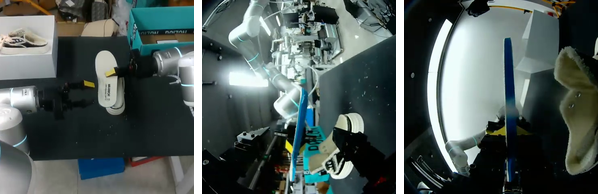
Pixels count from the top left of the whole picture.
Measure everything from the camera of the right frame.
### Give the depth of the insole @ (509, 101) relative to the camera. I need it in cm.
7.5 centimetres

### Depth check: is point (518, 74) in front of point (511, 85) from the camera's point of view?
no

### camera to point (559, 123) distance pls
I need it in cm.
21.1 centimetres

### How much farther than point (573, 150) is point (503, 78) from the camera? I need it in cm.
146.6 centimetres

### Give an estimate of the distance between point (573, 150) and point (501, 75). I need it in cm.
153.9 centimetres

